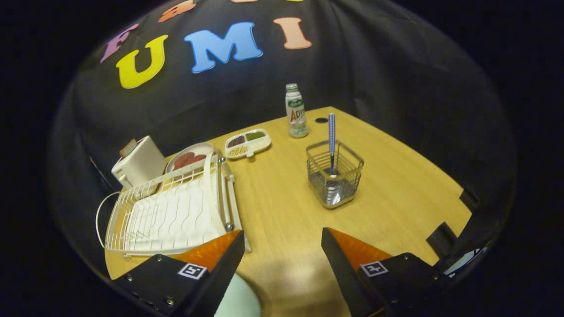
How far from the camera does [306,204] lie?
297 millimetres

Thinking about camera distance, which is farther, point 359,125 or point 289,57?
point 289,57

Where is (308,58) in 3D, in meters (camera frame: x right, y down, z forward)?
(0.144, -0.641, 0.712)

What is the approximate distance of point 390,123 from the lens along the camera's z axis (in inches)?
28.62

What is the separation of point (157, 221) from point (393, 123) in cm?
109.8

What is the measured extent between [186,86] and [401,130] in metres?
1.098

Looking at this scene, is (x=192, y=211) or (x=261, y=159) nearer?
(x=192, y=211)

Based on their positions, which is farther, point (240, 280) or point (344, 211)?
point (344, 211)

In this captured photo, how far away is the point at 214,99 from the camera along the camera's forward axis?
2.137 ft

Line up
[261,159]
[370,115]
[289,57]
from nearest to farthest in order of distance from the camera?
[261,159], [289,57], [370,115]

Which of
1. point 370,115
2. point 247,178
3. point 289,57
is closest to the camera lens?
point 247,178

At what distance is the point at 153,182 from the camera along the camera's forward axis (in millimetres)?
340

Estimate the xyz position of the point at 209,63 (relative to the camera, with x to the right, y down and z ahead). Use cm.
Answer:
(-33.0, -51.1, 55.4)

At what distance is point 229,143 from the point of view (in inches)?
22.12

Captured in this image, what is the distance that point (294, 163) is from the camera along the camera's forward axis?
42.2cm

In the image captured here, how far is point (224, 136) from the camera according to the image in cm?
65.8

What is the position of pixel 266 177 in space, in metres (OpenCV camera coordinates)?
(-0.039, 0.052, 0.393)

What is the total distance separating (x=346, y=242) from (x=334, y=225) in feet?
0.512

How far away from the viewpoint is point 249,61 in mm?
631

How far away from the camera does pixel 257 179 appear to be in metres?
0.391

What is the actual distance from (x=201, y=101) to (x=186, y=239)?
25.42 inches

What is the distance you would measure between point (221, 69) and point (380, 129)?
0.917m

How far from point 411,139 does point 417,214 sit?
2.165 ft
